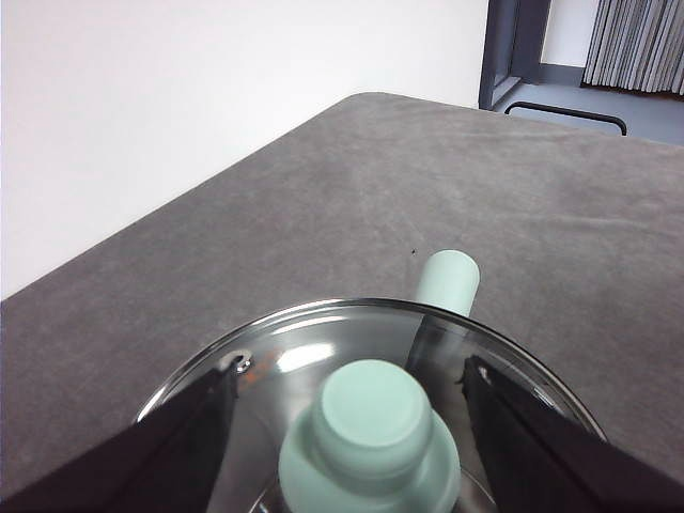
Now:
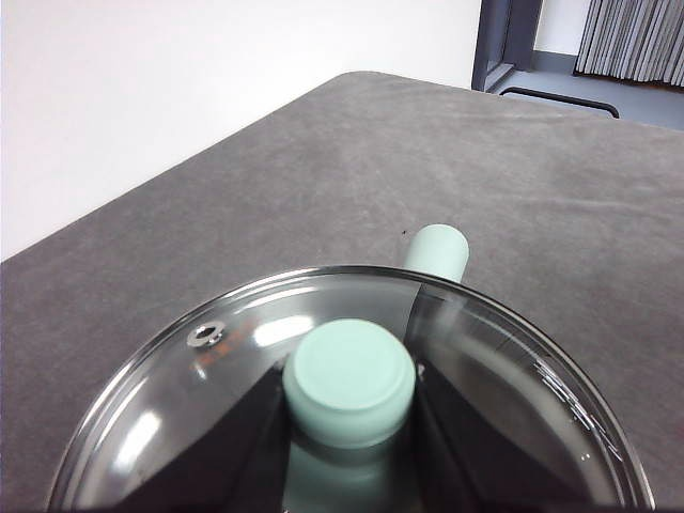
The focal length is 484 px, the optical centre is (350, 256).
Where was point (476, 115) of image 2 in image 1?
[482, 135]
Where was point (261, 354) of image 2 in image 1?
[284, 379]
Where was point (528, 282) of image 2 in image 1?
[536, 300]
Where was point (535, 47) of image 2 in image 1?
[543, 60]
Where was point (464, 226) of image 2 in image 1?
[472, 245]
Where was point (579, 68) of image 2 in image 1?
[587, 80]
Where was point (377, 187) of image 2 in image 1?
[387, 207]
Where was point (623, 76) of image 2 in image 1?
[631, 87]
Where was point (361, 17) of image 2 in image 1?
[369, 40]
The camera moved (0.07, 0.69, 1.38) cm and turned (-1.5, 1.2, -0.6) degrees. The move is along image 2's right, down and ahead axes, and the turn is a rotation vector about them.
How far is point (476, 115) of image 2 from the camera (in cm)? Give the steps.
Match in image 1: (482, 135)
Lens distortion: small
Corrected for the turn = (482, 135) rotated by (1.5, -1.2, 0.6) degrees = (473, 123)
Disparity in y = 123 - 115 = 8 px, too small to triangulate
Estimated depth ~ 66.6 cm
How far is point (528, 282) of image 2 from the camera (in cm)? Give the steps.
Match in image 1: (536, 300)
Lens distortion: small
Corrected for the turn = (536, 300) rotated by (1.5, -1.2, 0.6) degrees = (524, 289)
Disparity in y = 289 - 282 = 7 px, too small to triangulate
Estimated depth ~ 40.6 cm
